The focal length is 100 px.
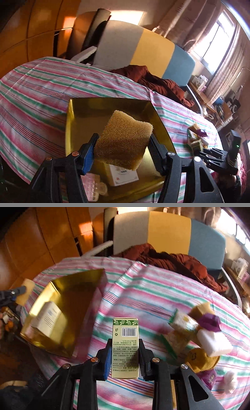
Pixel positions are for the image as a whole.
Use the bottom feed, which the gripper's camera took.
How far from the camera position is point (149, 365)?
0.235 ft

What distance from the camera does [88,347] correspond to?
0.192m

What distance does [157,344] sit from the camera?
19.0 cm

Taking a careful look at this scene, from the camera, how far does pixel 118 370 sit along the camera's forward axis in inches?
3.60

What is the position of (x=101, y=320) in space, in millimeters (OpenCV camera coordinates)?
(-58, 11, 238)

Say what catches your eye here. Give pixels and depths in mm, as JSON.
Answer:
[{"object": "striped tablecloth", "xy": [156, 294], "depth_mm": 267}, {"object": "slim green-and-cream carton", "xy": [125, 347], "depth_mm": 100}]

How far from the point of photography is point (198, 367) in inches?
4.65

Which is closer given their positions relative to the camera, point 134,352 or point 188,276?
point 134,352

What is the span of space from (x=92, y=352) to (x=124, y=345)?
0.120 m

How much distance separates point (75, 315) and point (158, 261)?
0.442 m

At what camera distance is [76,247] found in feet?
2.879

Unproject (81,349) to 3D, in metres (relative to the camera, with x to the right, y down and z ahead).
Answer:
(-0.080, 0.060, 0.157)

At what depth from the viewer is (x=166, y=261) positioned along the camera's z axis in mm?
397

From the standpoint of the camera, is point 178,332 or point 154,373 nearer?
point 154,373

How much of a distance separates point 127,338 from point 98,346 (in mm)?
115

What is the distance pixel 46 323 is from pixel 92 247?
4.581 feet

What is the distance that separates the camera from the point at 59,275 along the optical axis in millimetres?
436

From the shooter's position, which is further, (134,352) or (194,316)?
(194,316)
